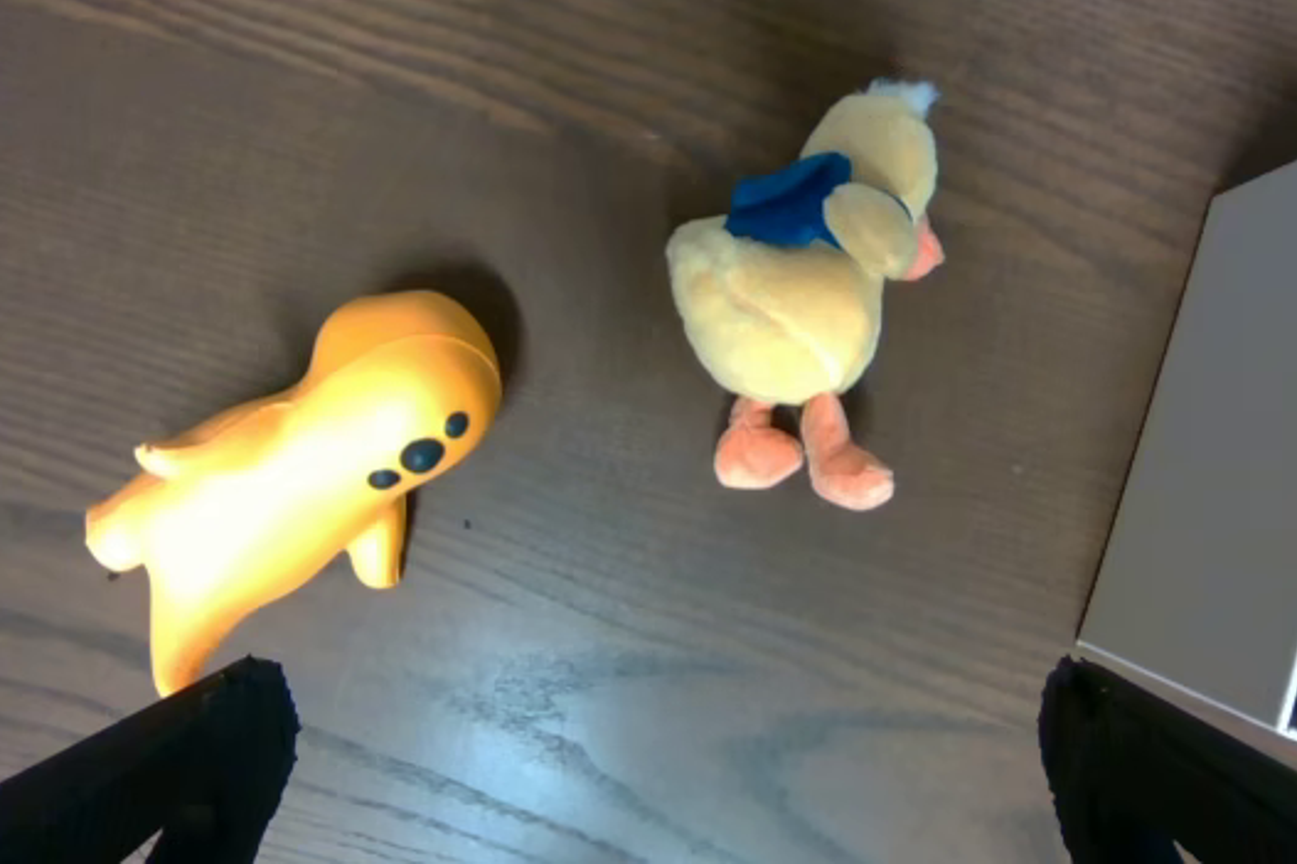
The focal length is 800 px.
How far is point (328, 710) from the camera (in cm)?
30.4
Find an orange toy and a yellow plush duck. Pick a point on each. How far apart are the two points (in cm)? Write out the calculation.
Orange toy: at (271, 491), depth ≈ 24.3 cm
Yellow plush duck: at (781, 264), depth ≈ 25.1 cm
Difference across the image ≈ 17.2 cm
Depth difference = 25.1 − 24.3 = 0.8 cm
Straight-line distance = √(difference across the image² + depth difference²) = √(17.2² + 0.8²) = 17.2 cm
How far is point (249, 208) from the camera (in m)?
0.309
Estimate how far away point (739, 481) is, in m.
0.295
